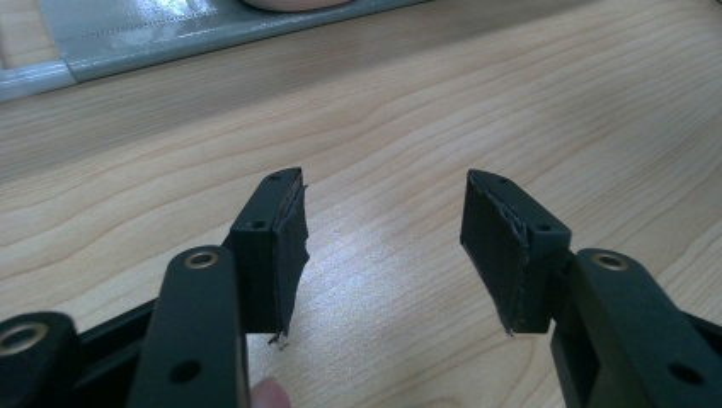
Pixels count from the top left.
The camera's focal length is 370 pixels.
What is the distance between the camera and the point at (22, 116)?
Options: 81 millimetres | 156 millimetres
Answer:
156 millimetres
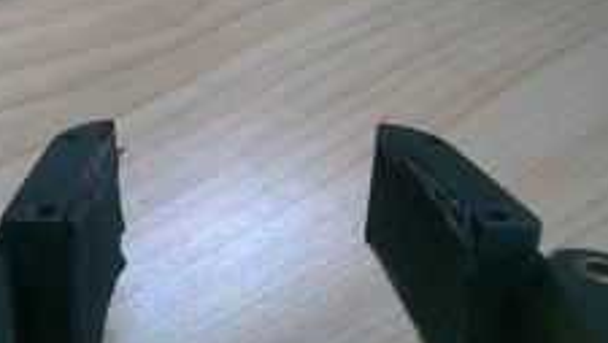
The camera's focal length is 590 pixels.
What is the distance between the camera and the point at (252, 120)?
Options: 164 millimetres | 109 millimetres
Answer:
164 millimetres
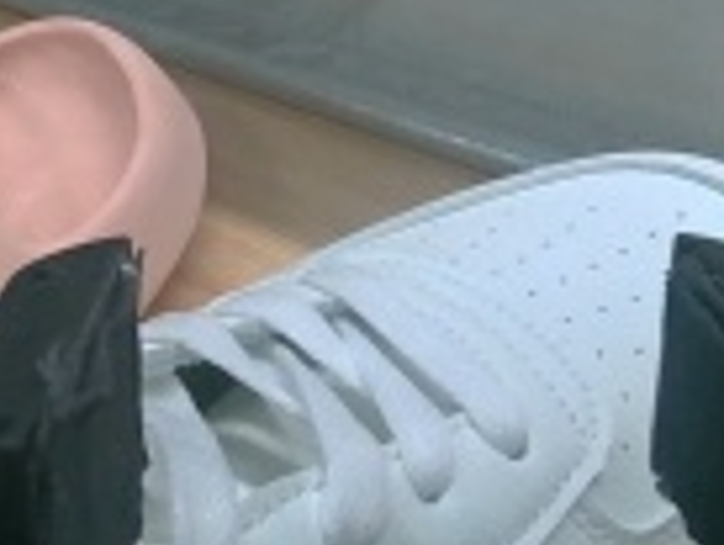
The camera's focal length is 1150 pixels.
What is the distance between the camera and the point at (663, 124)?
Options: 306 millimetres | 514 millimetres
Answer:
306 millimetres
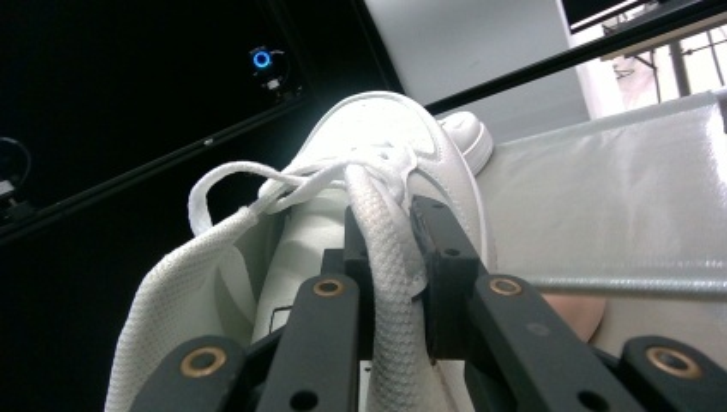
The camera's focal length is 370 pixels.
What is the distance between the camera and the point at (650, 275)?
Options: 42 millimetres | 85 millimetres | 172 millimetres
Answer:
172 millimetres
